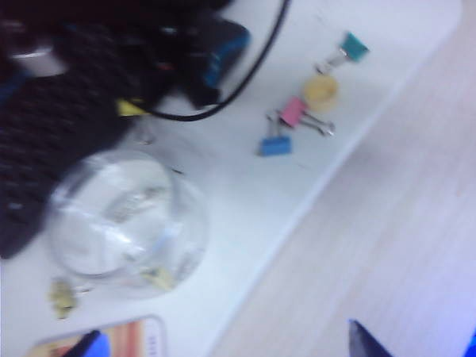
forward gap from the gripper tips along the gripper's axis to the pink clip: 26 centimetres.
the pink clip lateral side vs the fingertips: Right.
